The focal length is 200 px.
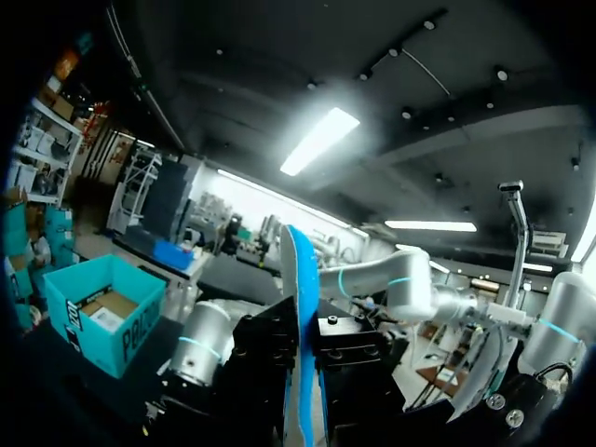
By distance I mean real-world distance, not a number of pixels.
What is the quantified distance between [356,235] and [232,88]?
4431mm

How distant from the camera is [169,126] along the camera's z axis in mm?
3226

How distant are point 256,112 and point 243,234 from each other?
2450mm

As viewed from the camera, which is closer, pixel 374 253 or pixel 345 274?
pixel 345 274

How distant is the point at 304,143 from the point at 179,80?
2665mm

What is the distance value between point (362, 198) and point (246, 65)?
3712 mm

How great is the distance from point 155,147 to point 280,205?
3606 millimetres

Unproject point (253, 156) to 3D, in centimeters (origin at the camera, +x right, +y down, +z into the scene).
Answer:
(-116.2, -168.4, 432.2)

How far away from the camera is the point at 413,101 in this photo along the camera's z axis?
161.4 centimetres

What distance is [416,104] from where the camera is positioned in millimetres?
1622

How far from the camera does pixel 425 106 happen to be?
5.181ft

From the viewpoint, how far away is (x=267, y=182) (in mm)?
4579

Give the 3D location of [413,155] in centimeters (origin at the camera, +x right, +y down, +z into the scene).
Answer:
(141.1, -93.2, 212.7)

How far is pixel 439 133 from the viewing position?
60.19 inches

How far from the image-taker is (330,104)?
219.5 cm

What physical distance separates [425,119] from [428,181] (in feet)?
4.552

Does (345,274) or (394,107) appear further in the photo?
(394,107)

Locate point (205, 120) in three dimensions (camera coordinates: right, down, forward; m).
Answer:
(-2.091, -2.307, 3.372)

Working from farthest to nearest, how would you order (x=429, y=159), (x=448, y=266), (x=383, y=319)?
(x=448, y=266) > (x=429, y=159) > (x=383, y=319)

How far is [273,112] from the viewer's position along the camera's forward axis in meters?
2.669

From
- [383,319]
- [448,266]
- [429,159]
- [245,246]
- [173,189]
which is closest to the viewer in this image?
[173,189]

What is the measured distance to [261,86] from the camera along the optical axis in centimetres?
217.5

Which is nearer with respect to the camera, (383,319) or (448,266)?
(383,319)
